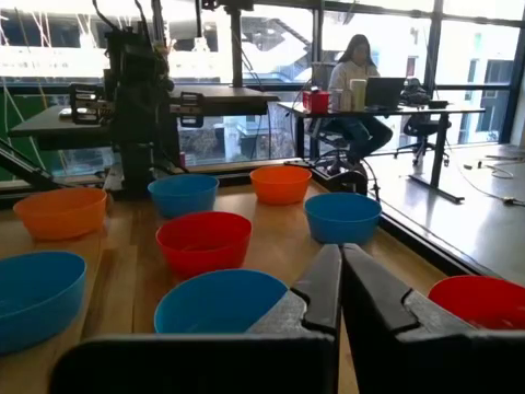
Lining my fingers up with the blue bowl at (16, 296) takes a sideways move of 32.5 centimetres to the left.
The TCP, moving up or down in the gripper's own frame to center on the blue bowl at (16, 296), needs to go 17.5 centimetres down.
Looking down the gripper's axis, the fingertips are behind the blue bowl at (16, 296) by 22.0 centimetres.
